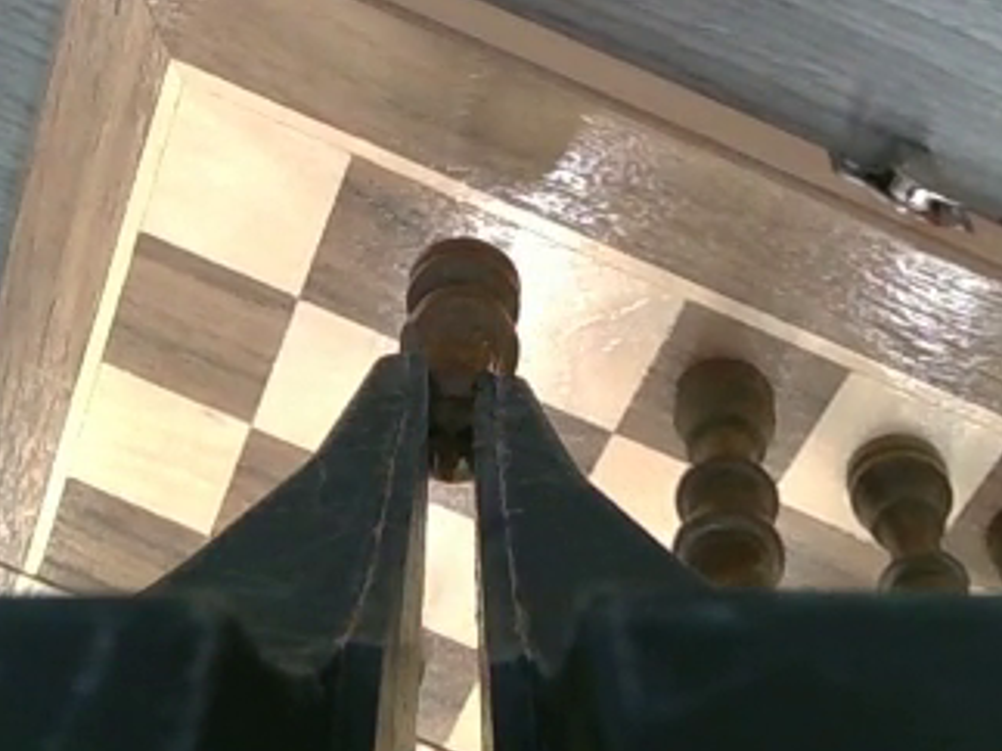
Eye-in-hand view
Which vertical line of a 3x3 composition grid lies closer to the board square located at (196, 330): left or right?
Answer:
left
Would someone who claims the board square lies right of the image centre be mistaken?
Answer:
yes
